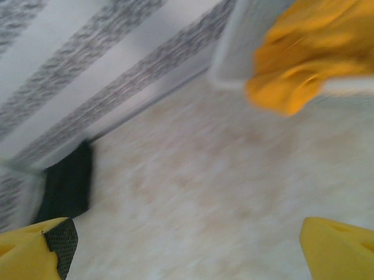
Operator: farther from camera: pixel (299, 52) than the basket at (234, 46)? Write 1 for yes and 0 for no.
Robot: 0
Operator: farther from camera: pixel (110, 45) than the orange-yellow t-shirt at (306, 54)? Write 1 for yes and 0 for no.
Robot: 1
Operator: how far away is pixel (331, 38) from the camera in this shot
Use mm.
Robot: Its depth is about 278 millimeters.
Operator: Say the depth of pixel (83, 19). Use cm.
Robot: It's roughly 45.5 centimeters from the lens.
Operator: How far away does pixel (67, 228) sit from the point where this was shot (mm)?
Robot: 88 millimeters, roughly.
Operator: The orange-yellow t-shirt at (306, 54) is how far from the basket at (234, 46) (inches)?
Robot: About 5.9 inches apart.
